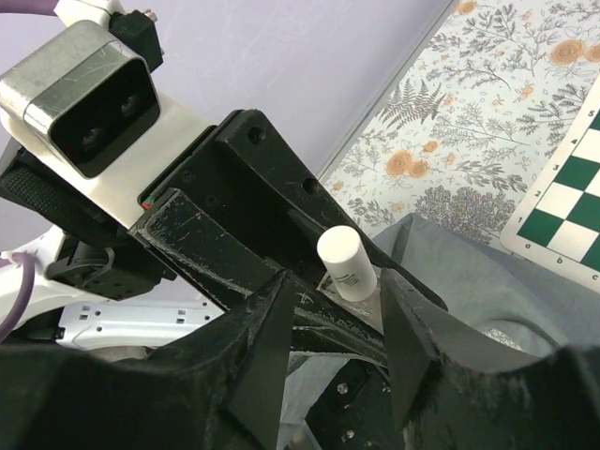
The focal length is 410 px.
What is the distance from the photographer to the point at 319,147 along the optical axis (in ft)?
2.63

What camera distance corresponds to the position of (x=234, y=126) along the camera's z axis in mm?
174

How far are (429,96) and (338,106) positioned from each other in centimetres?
19.6

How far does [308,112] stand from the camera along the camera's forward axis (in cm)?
75.6

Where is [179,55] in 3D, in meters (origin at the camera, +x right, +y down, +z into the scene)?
(-0.176, -0.250, 0.618)

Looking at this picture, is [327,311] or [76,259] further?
[76,259]

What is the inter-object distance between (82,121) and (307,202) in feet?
0.29

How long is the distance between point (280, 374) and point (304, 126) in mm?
692

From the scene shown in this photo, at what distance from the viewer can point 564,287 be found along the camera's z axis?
36.7 cm

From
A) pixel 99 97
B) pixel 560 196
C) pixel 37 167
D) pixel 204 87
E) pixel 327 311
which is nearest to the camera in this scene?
pixel 99 97

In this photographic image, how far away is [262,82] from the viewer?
69.1cm

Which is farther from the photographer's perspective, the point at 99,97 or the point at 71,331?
the point at 71,331

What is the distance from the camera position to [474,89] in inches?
22.71

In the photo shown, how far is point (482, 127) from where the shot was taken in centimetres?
54.0

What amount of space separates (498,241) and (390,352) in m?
0.40

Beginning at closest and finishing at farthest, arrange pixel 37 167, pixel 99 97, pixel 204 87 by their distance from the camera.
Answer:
pixel 99 97 → pixel 37 167 → pixel 204 87

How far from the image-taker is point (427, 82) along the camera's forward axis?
0.65m

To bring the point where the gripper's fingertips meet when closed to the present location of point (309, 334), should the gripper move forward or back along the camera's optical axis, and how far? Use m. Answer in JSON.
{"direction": "forward", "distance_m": 0.037}

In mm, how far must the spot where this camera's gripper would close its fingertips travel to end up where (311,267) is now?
65

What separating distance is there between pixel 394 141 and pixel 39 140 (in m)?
0.57

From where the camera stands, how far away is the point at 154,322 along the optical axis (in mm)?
466

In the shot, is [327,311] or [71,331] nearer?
[327,311]

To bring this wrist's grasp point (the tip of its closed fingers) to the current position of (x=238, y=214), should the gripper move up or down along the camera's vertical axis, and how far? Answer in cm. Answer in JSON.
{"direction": "up", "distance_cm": 2.5}

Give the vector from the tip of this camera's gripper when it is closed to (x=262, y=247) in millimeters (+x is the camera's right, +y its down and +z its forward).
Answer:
(-32, -9, 52)

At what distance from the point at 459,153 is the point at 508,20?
0.23 metres

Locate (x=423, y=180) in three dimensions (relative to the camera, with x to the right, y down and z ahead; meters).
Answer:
(0.179, -0.065, 0.575)

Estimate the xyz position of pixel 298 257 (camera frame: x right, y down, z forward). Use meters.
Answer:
(0.000, 0.017, 0.212)
